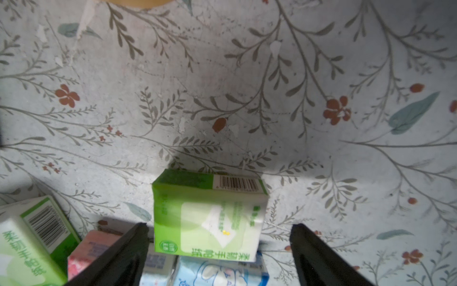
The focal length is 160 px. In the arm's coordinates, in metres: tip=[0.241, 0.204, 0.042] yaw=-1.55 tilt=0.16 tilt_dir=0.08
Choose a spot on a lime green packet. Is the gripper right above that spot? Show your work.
Lime green packet: pixel (210, 209)
Spot straight below the gripper: (222, 222)
Gap right in the picture ≈ -0.008 m
Gap up in the picture ≈ 0.009 m
Picture right, in the arm's axes = (cos(yaw), sin(yaw)) = (cos(-1.55), sin(-1.55)) = (0.021, -1.000)
Picture up, in the arm's axes = (-sin(yaw), cos(yaw)) = (1.000, 0.021)
Move = gap right * picture right + gap up * picture up = -0.008 * (0.021, -1.000) + 0.009 * (1.000, 0.021) = (0.009, 0.008) m
Goal = tip + move = (0.241, 0.204) + (0.009, 0.008) = (0.250, 0.212) m
Length of the move = sqrt(0.009^2 + 0.008^2) = 0.012 m
Lined up (within 0.02 m)? 0.012 < 0.02, so yes
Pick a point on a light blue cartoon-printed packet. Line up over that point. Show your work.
Light blue cartoon-printed packet: pixel (197, 271)
Spot straight below the gripper: (222, 222)
Gap right in the picture ≈ -0.018 m
Gap up in the picture ≈ -0.048 m
Picture right, in the arm's axes = (cos(yaw), sin(yaw)) = (cos(-1.55), sin(-1.55)) = (0.021, -1.000)
Picture up, in the arm's axes = (-sin(yaw), cos(yaw)) = (1.000, 0.021)
Move = gap right * picture right + gap up * picture up = -0.018 * (0.021, -1.000) + (-0.048) * (1.000, 0.021) = (-0.048, 0.017) m
Goal = tip + move = (0.241, 0.204) + (-0.048, 0.017) = (0.193, 0.221) m
Length of the move = sqrt((-0.048)^2 + 0.017^2) = 0.051 m
Already lined up (within 0.02 m)? 0.051 >= 0.02, so no
